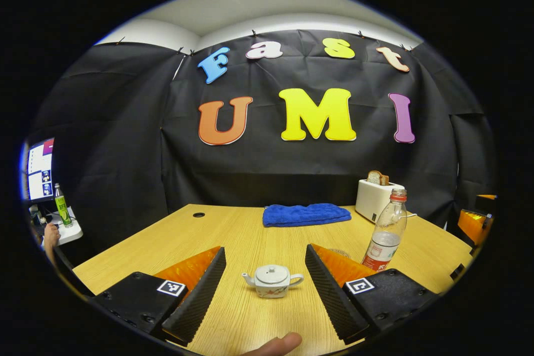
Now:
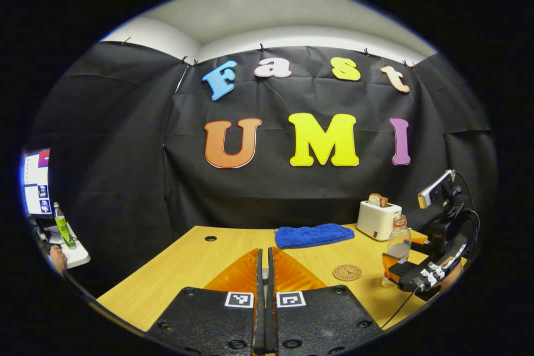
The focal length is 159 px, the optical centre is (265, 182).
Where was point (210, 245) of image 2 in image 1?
[196, 221]
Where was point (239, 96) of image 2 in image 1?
[231, 77]
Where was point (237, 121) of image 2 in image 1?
[229, 100]
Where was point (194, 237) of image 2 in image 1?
[183, 214]
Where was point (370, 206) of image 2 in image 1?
[369, 185]
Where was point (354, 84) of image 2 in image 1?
[349, 62]
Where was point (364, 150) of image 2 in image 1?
[361, 125]
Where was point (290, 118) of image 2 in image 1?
[281, 93]
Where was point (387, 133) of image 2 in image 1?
[387, 108]
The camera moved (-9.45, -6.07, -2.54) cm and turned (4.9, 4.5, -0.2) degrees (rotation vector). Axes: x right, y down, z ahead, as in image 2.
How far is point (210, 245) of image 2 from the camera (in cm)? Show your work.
Same point in image 1: (196, 221)
Lens distortion: too large to triangulate
Depth ≈ 53.6 cm
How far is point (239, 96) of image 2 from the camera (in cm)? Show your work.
Same point in image 1: (231, 77)
Lens distortion: too large to triangulate
Depth ≈ 76.5 cm
